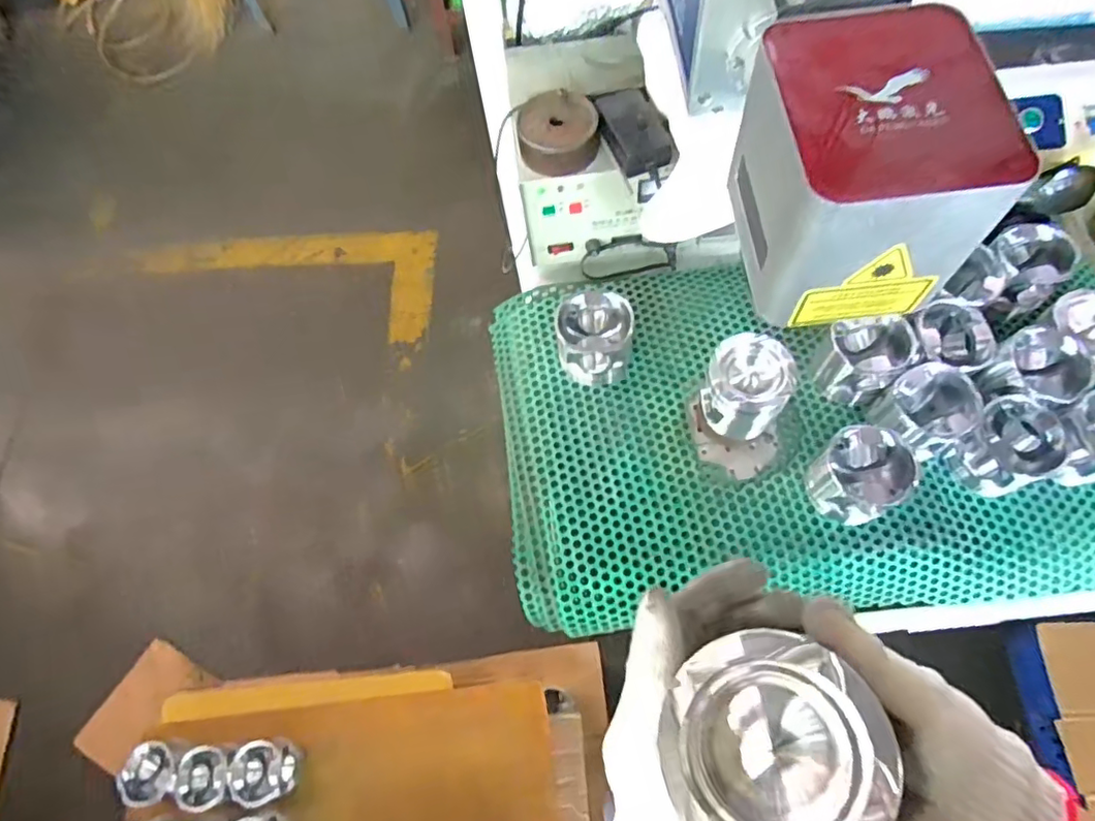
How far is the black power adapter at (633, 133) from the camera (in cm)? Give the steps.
Edge pixels: (618, 90), (653, 175)
Physical size: about 9.2 cm
Size in pixels = sqrt((653 - 618)^2 + (175 - 90)^2) = 92 px
Focal length: about 610 px
Depth = focal length * physical size / size in pixels = 610 * 9.2 / 92 = 61.0 cm
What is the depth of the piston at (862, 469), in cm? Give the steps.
Edge pixels: (812, 505), (905, 443)
Physical size: about 10.6 cm
Size in pixels = sqrt((905 - 812)^2 + (505 - 443)^2) = 112 px
Depth = focal length * physical size / size in pixels = 610 * 10.6 / 112 = 57.7 cm
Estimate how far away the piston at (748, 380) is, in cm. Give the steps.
Edge pixels: (746, 332), (746, 441)
Physical size: about 10.6 cm
Size in pixels = 441 - 332 = 109 px
Depth = focal length * physical size / size in pixels = 610 * 10.6 / 109 = 59.3 cm
